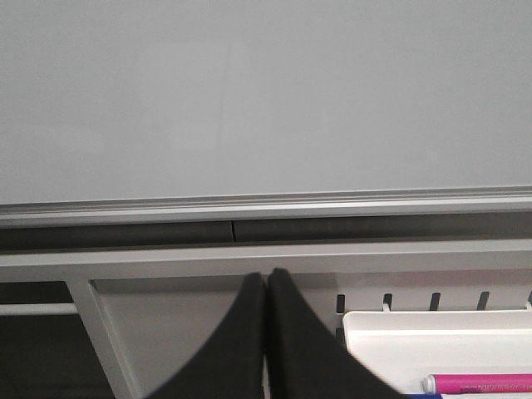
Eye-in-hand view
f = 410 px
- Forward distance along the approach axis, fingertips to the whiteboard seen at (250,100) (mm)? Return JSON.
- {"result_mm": 169}
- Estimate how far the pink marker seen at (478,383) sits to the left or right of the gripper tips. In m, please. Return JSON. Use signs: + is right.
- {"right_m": 0.165}
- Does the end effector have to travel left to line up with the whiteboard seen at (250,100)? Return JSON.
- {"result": true}
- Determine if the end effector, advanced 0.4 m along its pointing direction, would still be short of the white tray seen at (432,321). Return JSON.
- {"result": false}
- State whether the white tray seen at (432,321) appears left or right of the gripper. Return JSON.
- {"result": "right"}
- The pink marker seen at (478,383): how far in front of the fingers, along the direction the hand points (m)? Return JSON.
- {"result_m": 0.147}
